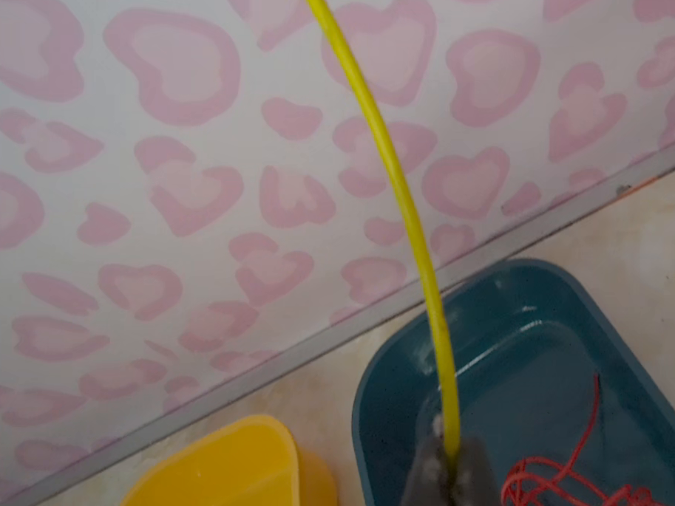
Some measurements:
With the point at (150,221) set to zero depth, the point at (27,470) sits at 22 centimetres.
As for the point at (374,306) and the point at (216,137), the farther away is the point at (374,306).
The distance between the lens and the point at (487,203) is 40 centimetres.
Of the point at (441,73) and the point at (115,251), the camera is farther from the point at (115,251).
